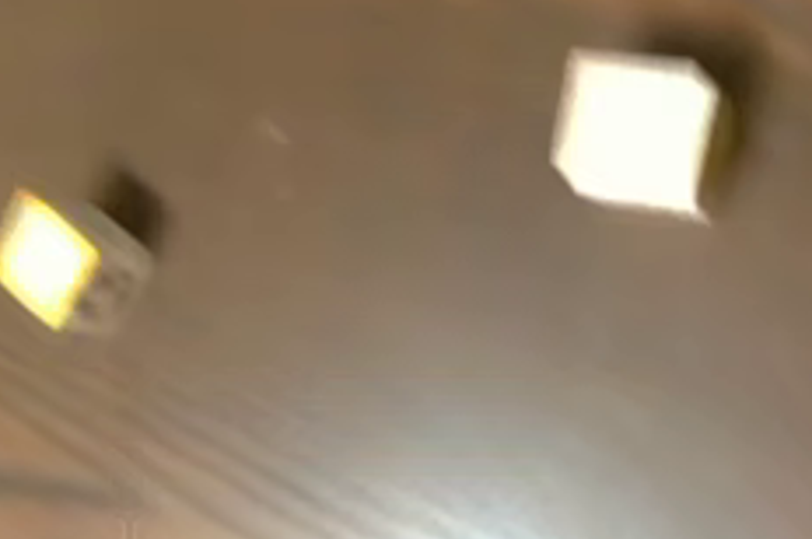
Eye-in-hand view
In the real world, how wide is the whitish block at (642, 99)? Answer: 1.4 inches
how far away is the whitish block at (642, 99) from the camera in this shot Answer: 10.7 inches
